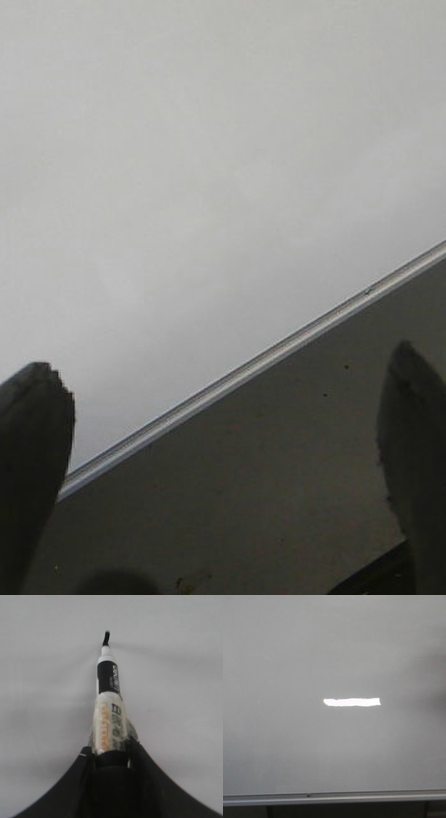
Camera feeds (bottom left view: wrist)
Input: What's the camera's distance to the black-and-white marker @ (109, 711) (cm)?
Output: 12.9 centimetres, roughly.
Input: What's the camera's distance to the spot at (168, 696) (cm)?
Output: 21.0 centimetres, roughly.
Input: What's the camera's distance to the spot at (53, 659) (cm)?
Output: 19.9 centimetres, roughly.
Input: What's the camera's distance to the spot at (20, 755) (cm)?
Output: 24.9 centimetres, roughly.
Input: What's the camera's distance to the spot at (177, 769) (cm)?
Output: 26.6 centimetres, roughly.
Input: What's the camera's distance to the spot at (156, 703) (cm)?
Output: 21.1 centimetres, roughly.
